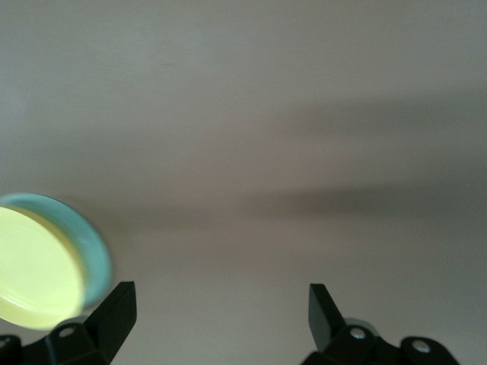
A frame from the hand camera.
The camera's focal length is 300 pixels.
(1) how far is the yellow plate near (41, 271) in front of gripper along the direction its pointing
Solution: 20.3 centimeters.
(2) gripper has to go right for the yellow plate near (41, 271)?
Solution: No.
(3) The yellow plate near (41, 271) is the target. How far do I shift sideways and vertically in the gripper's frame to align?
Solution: 24.8 centimeters left; 7.7 centimeters down.
